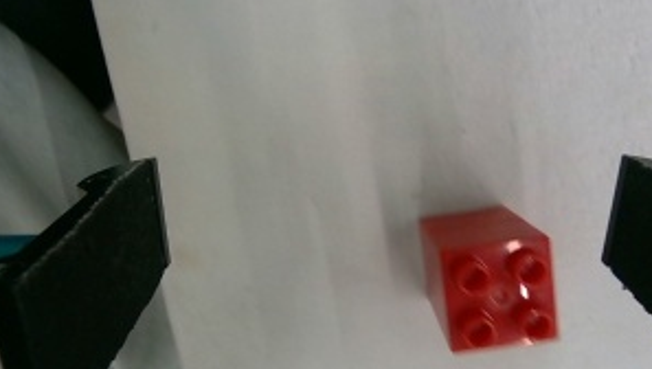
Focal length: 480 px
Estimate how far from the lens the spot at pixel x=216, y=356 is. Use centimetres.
17.9 centimetres
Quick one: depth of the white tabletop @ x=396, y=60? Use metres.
0.163 metres
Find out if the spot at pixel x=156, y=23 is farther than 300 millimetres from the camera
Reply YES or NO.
NO
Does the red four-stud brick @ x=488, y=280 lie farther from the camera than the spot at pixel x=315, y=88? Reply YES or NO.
NO
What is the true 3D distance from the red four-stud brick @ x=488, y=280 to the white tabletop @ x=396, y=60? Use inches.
3.1 inches
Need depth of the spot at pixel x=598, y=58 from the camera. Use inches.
6.5 inches
